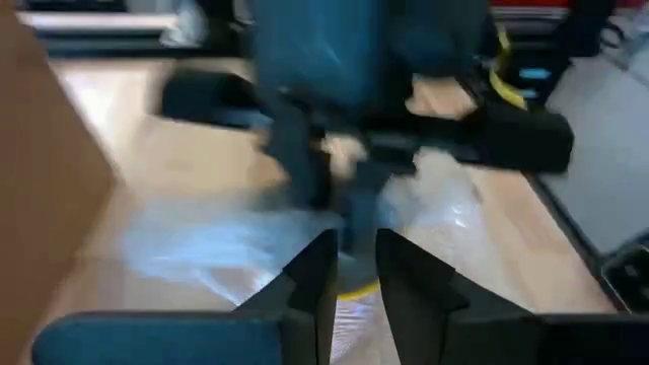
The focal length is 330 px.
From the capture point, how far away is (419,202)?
1.121 feet

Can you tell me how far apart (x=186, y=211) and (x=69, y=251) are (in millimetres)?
95

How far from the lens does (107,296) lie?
0.258 meters

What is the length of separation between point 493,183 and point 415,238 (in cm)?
13.0

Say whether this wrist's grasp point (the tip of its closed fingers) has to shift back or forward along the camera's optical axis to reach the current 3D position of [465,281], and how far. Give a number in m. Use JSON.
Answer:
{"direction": "back", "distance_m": 0.040}

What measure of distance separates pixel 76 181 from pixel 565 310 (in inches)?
16.44

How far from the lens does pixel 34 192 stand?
229 mm

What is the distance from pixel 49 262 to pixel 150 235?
0.242 feet

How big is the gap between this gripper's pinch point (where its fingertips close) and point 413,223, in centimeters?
22.5

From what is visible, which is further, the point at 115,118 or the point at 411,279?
the point at 115,118

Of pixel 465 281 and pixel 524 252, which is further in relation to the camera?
pixel 524 252

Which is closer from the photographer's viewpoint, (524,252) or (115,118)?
(524,252)

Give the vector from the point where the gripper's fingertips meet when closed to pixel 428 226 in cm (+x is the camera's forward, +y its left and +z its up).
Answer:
(21.1, -8.9, -2.1)

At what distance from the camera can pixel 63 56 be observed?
53.4 centimetres

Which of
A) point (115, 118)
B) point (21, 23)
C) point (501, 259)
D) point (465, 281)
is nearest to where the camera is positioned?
point (465, 281)

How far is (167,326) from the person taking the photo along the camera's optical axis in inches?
1.33

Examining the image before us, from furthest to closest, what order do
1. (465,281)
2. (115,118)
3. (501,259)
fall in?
(115,118)
(501,259)
(465,281)

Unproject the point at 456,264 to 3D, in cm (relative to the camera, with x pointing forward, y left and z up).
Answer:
(29.3, -11.6, -7.0)

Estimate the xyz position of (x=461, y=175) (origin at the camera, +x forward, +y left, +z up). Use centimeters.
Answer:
(37.3, -15.3, 1.1)

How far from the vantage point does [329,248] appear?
8.7 centimetres

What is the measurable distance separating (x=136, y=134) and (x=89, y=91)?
143 millimetres

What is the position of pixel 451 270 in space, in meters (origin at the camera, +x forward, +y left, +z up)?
(0.076, -0.029, -0.020)

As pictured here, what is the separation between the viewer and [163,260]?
0.282 metres

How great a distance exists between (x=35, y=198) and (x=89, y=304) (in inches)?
3.53

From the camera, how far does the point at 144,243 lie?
0.960 ft

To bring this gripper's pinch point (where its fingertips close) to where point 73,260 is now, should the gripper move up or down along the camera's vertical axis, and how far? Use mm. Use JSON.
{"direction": "down", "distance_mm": 42}

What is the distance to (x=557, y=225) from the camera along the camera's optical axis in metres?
0.328
